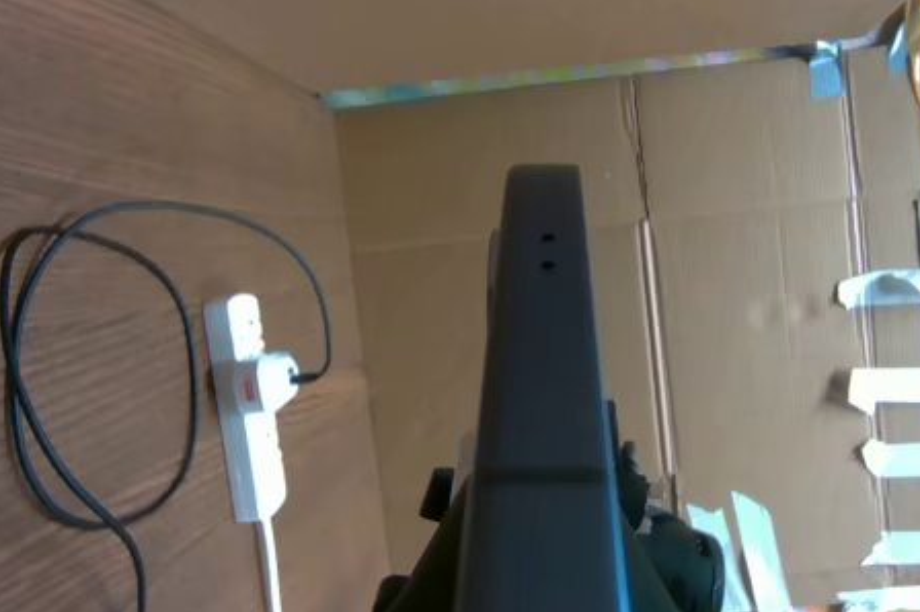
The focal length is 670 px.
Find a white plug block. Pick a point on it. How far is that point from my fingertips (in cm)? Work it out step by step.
Where the fingertips would meet: at (541, 506), depth ≈ 9.5 cm
White plug block: at (255, 389), depth ≈ 57.8 cm
Forward = object depth - fingertip depth = 57.8 - 9.5 = 48.3 cm
Right of the fingertips ≈ -25.3 cm
Down from the fingertips ≈ 6.9 cm
Total distance = √(forward² + right² + down²) = √(48.3² + (-25.3)² + 6.9²) = 55.0 cm
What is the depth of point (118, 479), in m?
0.460
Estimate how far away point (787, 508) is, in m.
0.966
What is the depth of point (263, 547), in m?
0.635
